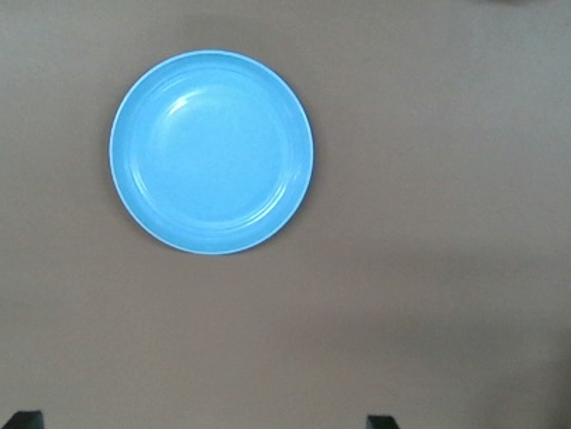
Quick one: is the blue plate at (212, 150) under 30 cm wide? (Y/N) Y
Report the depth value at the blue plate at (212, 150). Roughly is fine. 55 cm
